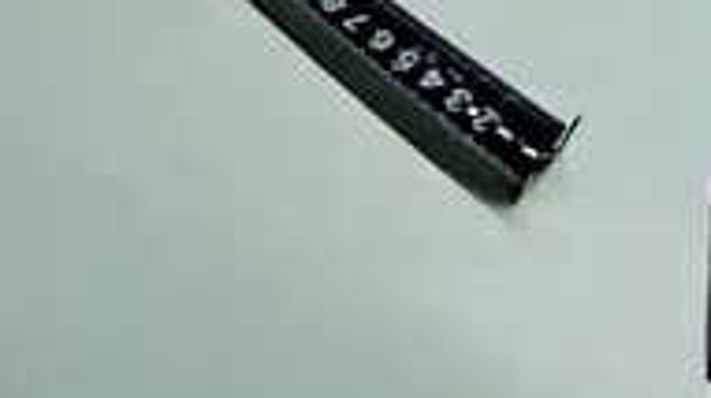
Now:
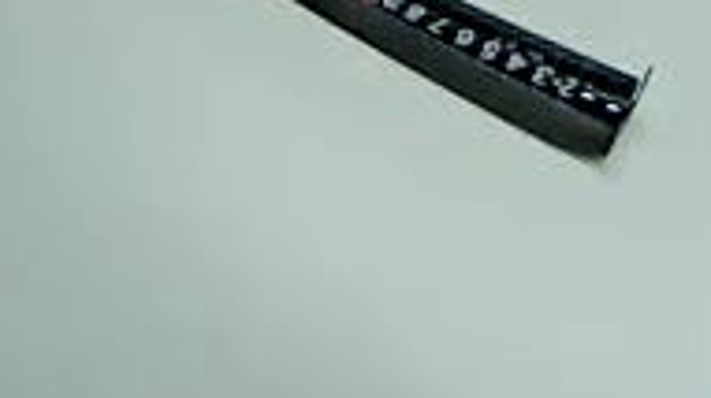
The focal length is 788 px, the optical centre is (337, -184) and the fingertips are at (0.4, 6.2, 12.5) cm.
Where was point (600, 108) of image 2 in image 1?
[515, 152]
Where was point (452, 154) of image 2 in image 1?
[343, 171]
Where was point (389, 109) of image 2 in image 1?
[286, 108]
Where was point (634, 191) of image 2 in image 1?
[543, 247]
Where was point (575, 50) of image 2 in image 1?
[499, 77]
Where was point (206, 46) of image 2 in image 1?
[112, 4]
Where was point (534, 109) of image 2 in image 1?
[440, 139]
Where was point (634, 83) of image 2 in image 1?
[559, 129]
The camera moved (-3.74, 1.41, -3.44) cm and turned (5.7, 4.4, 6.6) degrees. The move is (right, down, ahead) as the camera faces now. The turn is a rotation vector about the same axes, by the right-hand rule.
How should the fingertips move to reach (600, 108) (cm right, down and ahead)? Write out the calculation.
Match in image 1: (515, 152)
Lens distortion: large, but it mostly cancels out here
Without the rotation = (515, 152) rotated by (-5.7, -4.4, -6.6) degrees = (502, 222)
Shift in y = 222 − 108 = 114 px
Pixels from centre = 222 − (-184) = 406 px
Depth = (focal length × move down − pixels from centre × move ahead) / shift = (788 × 1.41 − 406 × (-3.44)) / 114 = (1111.08 − (-1396.64)) / 114 = 2507.72 / 114 = 22.0 cm
Right of the camera ≈ 8.0 cm
Down from the camera ≈ 8.9 cm
Offset = (right, down, depth) − fingertips = (8.0, 8.9, 22.0) − (0.4, 6.2, 12.5) = (7.6, 2.7, 9.5) cm
Would closing now pinch that exact spot? no
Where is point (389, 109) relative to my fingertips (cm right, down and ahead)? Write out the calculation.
Match in image 1: (286, 108)
Lens distortion: large, but it mostly cancels out here
Without the rotation = (286, 108) rotated by (-5.7, -4.4, -6.6) degrees = (262, 211)
Shift in x = 262 − 389 = -127 px
Pixels from centre = 262 − 337 = -75 px
Depth = (focal length × move right − pixels from centre × move ahead) / shift = (788 × (-3.74) − (-75) × (-3.44)) / (-127) = (-2947.12 − 258) / (-127) = -3205.12 / (-127) = 25.2 cm
Right of the camera ≈ 1.7 cm
Down from the camera ≈ 9.9 cm
Offset = (right, down, depth) − fingertips = (1.7, 9.9, 25.2) − (0.4, 6.2, 12.5) = (1.3, 3.7, 12.7) cm
Would closing now pinch that exact spot? no
